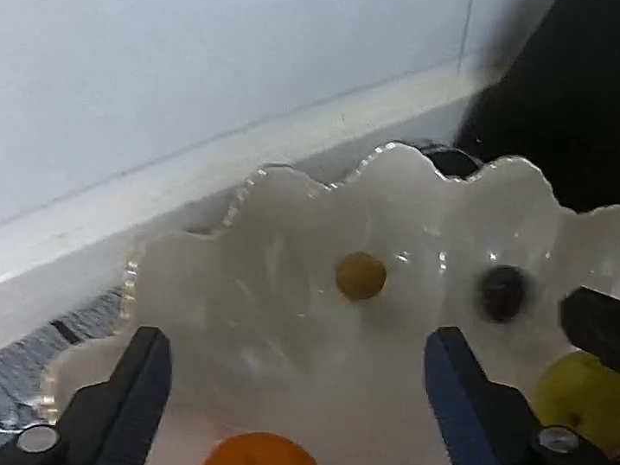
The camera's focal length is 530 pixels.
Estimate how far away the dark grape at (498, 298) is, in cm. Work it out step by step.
Actual size ~ 2.9 cm
Opposite edges: (487, 321), (515, 266)
Apparent size = sqrt((515 - 487)**2 + (321 - 266)**2) = 62 px
Distance = focal length * actual size / apparent size = 530 * 2.9 / 62 = 24.8 cm
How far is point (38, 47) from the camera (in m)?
0.189
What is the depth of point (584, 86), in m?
0.231
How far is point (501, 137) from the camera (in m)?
0.298
